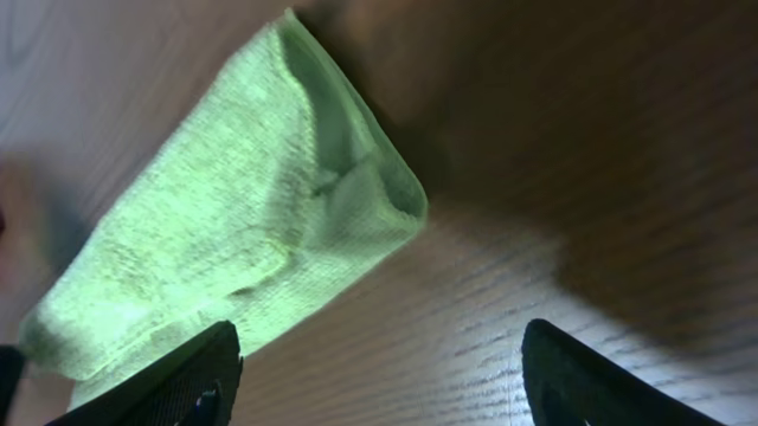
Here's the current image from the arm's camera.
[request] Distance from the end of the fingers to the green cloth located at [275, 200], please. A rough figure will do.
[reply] 3 in.
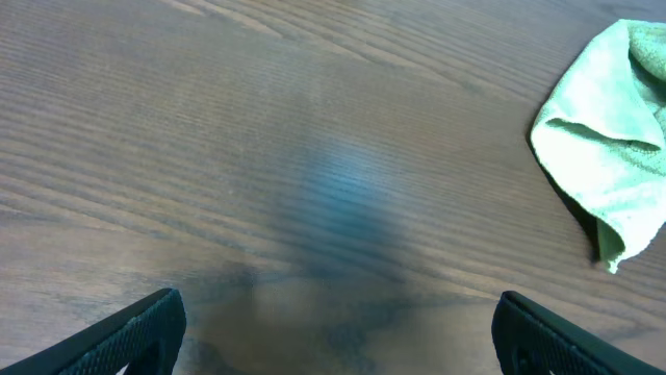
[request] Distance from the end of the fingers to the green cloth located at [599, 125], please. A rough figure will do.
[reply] 13 in.
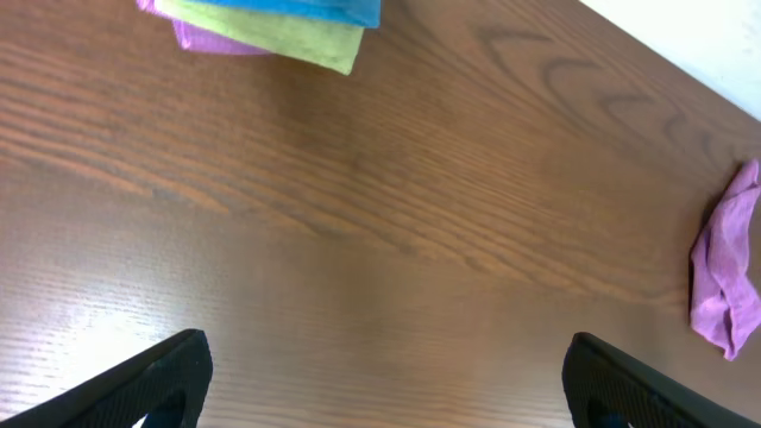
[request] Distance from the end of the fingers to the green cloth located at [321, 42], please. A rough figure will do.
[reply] 11 in.
